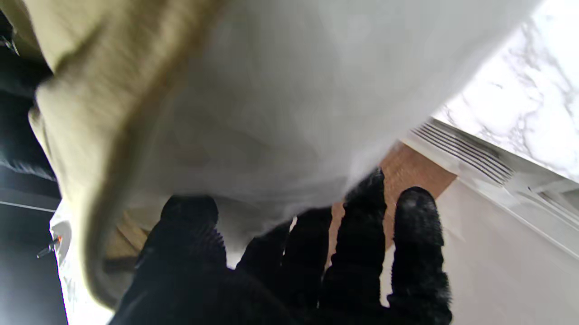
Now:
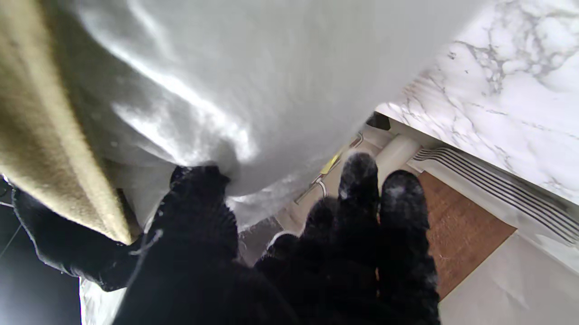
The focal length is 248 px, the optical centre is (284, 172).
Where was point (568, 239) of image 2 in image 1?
[498, 181]
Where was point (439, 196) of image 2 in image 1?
[395, 152]
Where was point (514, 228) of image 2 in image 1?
[456, 175]
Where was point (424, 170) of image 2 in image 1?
hidden
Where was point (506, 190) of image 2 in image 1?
[452, 144]
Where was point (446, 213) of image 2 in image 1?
[400, 167]
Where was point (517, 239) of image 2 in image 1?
[458, 185]
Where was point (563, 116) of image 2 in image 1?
[483, 64]
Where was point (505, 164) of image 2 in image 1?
[448, 118]
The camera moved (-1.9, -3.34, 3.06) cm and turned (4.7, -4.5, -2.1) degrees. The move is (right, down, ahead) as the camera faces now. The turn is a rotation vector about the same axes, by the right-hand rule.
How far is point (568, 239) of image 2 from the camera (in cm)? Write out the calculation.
In image 1: (498, 181)
Lens distortion: too large to triangulate
Depth: about 33.2 cm
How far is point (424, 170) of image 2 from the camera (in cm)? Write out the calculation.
In image 1: hidden, so can't triangulate
Depth: about 45.9 cm
